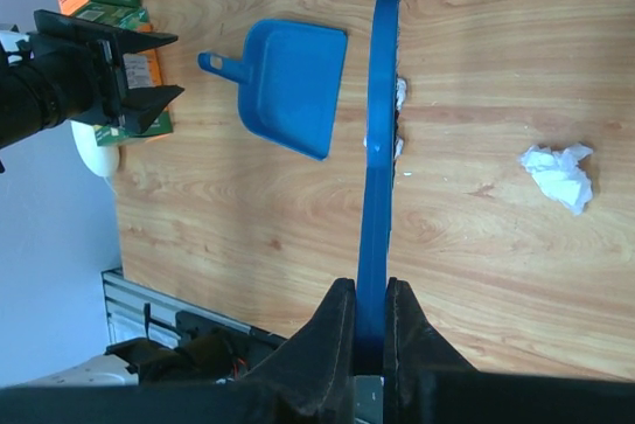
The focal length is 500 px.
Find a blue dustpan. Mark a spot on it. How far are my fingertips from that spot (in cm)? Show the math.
Where the fingertips would meet: pixel (348, 287), depth ≈ 14.9 cm
Blue dustpan: pixel (285, 74), depth ≈ 51.8 cm
Ahead = object depth − fingertip depth = 51.8 − 14.9 = 36.9 cm
Right of the fingertips ≈ -8.0 cm
Down from the fingertips ≈ -17.6 cm
Straight-line distance = √(ahead² + right² + down²) = √(36.9² + (-8.0)² + (-17.6)²) = 41.7 cm
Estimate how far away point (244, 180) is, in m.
0.589
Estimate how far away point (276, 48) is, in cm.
51.7
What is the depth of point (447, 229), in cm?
45.0
